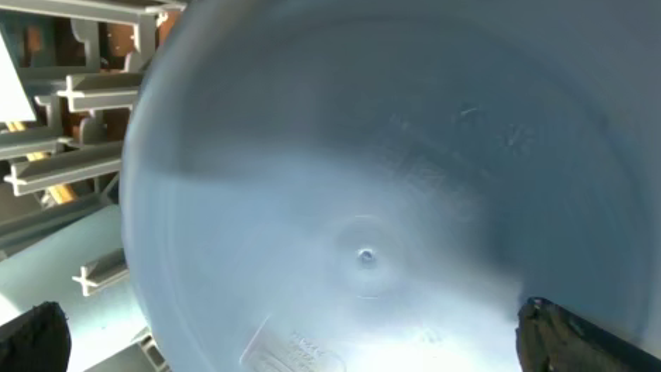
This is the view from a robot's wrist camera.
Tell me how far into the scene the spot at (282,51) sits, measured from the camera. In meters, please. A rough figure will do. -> 0.11m
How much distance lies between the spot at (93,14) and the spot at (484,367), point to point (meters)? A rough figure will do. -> 0.21m
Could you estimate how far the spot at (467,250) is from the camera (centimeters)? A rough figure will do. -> 11cm
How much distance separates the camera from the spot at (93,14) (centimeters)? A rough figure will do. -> 20cm
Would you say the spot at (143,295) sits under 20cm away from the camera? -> yep
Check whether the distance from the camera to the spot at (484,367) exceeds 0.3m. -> nope
